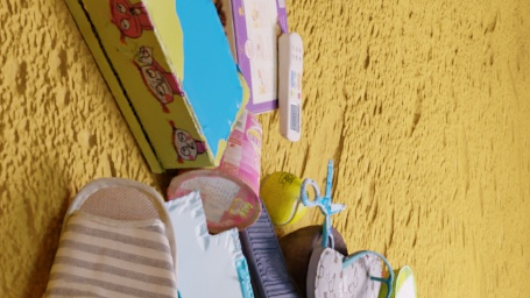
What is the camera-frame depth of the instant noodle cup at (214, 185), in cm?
111.3
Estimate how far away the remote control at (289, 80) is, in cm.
124.6
